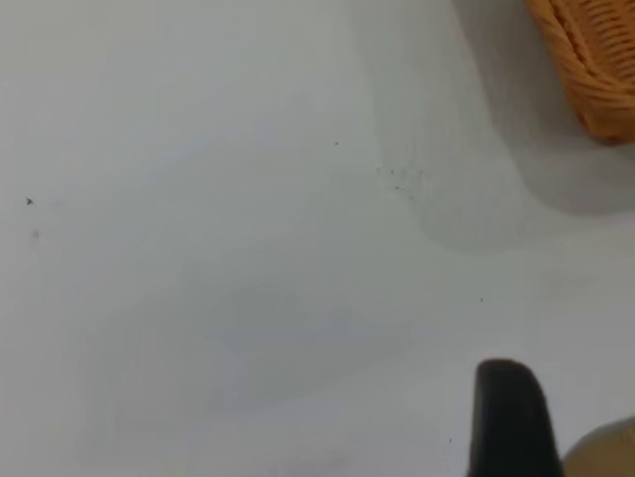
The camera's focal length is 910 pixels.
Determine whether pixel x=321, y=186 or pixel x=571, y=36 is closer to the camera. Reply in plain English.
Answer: Pixel x=571, y=36.
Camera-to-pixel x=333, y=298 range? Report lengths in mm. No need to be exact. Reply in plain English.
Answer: Approximately 448 millimetres.
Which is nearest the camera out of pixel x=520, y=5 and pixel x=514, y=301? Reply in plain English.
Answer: Should be pixel x=514, y=301.
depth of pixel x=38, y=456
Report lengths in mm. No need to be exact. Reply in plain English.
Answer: Roughly 425 millimetres.
